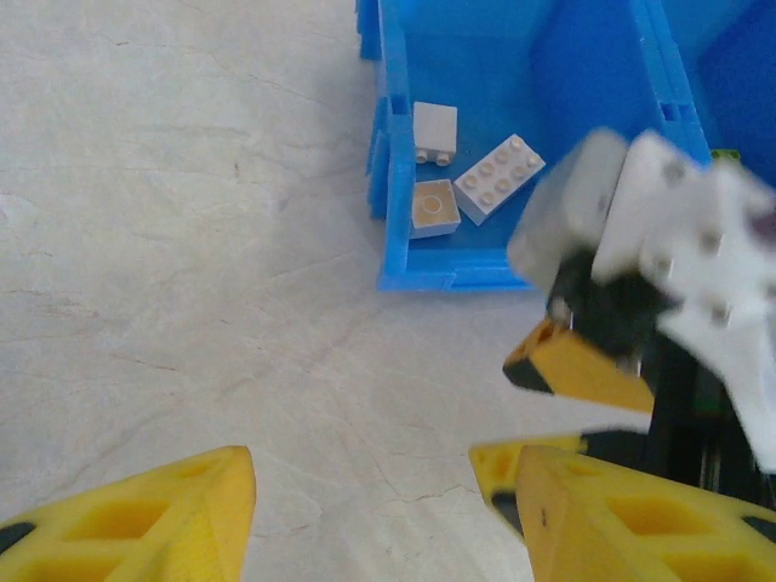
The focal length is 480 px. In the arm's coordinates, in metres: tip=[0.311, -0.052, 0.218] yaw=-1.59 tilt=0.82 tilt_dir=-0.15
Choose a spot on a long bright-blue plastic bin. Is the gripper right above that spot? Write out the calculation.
Long bright-blue plastic bin: at (546, 72)
Going straight down, the gripper lands at: (336, 470)
Error right in the image ≈ 0.152 m
Error up in the image ≈ 0.284 m
Image right, in the arm's axes = (cos(yaw), sin(yaw)) = (cos(-1.59), sin(-1.59)) = (-0.019, -1.000)
Image up, in the arm's axes = (-sin(yaw), cos(yaw)) = (1.000, -0.019)
Move = error right × image right + error up × image up = 0.152 × (-0.019, -1.000) + 0.284 × (1.000, -0.019) = (0.281, -0.157) m
Target = tip + move = (0.311, -0.052) + (0.281, -0.157) = (0.592, -0.209) m
Distance to move = √(0.281² + (-0.157)²) = 0.322 m
Lined up (within 0.02 m)? 0.322 ≥ 0.02, so no
